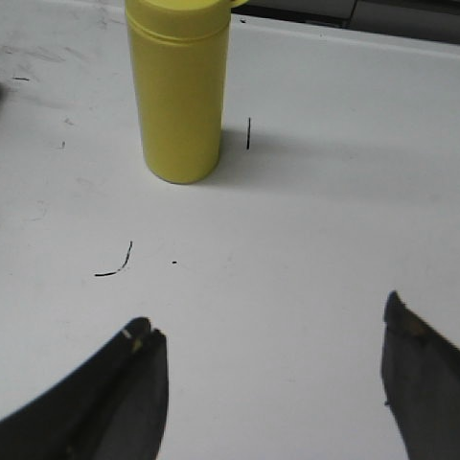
What's the hand-relative offset to the yellow seasoning bottle? -> Left 2.0 inches / up 2.9 inches / forward 7.5 inches
